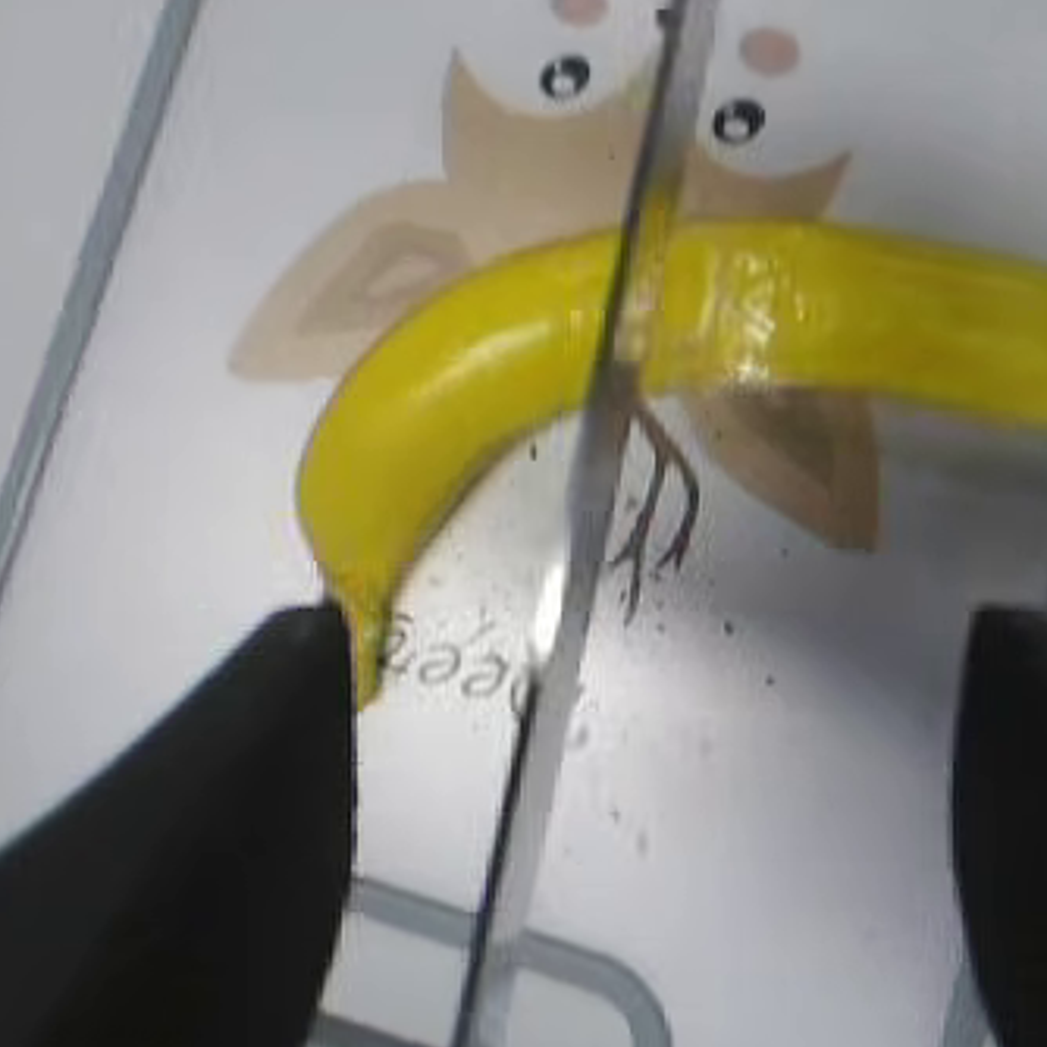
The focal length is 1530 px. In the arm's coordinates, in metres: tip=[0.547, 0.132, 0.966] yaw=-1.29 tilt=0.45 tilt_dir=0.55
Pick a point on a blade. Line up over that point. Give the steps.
Blade: at (562, 619)
Spot straight below the gripper: (756, 549)
Gap right in the image ≈ -0.038 m
Gap up in the image ≈ -0.014 m
Image right, in the arm's axes = (cos(yaw), sin(yaw)) = (cos(-1.29), sin(-1.29)) = (0.277, -0.961)
Image up, in the arm's axes = (-sin(yaw), cos(yaw)) = (0.961, 0.277)
Move = gap right × image right + gap up × image up = -0.038 × (0.277, -0.961) + (-0.014) × (0.961, 0.277) = (-0.024, 0.033) m
Goal = tip + move = (0.547, 0.132) + (-0.024, 0.033) = (0.523, 0.165) m
Length of the move = √((-0.024)² + 0.033²) = 0.041 m
Already lined up (within 0.02 m)? 0.041 ≥ 0.02, so no
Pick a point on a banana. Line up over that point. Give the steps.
Banana: at (772, 299)
Spot straight below the gripper: (756, 549)
Gap right in the image ≈ 0.004 m
Gap up in the image ≈ 0.048 m
Image right, in the arm's axes = (cos(yaw), sin(yaw)) = (cos(-1.29), sin(-1.29)) = (0.277, -0.961)
Image up, in the arm's axes = (-sin(yaw), cos(yaw)) = (0.961, 0.277)
Move = gap right × image right + gap up × image up = 0.004 × (0.277, -0.961) + 0.048 × (0.961, 0.277) = (0.047, 0.009) m
Goal = tip + move = (0.547, 0.132) + (0.047, 0.009) = (0.594, 0.141) m
Length of the move = √(0.047² + 0.009²) = 0.048 m
Already lined up (within 0.02 m)? 0.048 ≥ 0.02, so no
